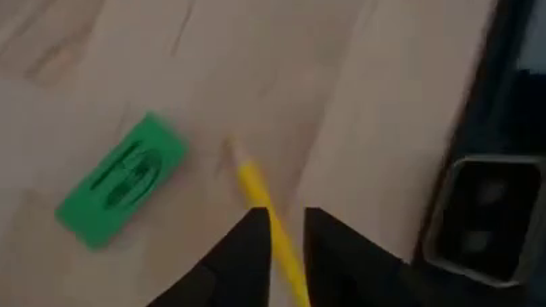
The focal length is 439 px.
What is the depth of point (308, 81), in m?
0.176
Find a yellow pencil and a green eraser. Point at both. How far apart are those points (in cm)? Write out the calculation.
Yellow pencil: pixel (285, 257), depth ~ 17.3 cm
Green eraser: pixel (123, 177), depth ~ 15.5 cm
Difference across the image ~ 6.7 cm
Depth difference = 17.3 - 15.5 = 1.8 cm
Total distance = sqrt(difference across the image**2 + depth difference**2) = sqrt(6.7**2 + 1.8**2) = 6.9 cm
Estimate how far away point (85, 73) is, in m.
0.158
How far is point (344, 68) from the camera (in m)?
0.179
